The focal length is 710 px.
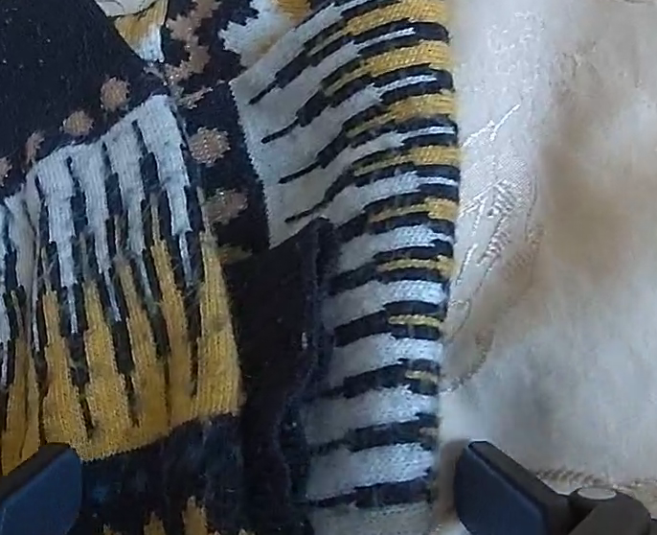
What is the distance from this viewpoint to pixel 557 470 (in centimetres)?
13.0

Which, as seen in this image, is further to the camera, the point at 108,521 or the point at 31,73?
the point at 31,73

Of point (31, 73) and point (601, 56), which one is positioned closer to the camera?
point (601, 56)

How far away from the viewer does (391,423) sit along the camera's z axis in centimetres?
12.3

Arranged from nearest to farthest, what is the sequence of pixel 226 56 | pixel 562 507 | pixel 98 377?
pixel 562 507
pixel 98 377
pixel 226 56

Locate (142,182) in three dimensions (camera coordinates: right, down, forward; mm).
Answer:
(-44, -20, 164)

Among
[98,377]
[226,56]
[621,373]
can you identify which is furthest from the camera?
[226,56]

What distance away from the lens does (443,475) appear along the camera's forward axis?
138 millimetres

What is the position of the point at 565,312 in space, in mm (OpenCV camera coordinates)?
(48, 9, 138)

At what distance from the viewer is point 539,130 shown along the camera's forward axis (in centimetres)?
15.3

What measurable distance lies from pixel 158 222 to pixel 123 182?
0.02 metres

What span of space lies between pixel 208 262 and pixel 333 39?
59mm

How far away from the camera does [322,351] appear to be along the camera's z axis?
134mm

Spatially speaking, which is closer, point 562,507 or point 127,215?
point 562,507

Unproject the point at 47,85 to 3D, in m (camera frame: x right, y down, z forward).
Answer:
(-0.085, -0.057, 0.203)

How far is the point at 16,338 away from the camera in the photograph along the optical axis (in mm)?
170

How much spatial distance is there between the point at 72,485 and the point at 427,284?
0.07 meters

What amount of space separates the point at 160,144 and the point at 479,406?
9.6 cm

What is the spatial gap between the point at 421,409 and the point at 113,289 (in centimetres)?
7.6

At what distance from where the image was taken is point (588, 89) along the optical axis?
151 mm

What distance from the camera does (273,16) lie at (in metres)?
0.19

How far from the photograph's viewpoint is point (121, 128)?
17.8 centimetres

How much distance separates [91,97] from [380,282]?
109 millimetres
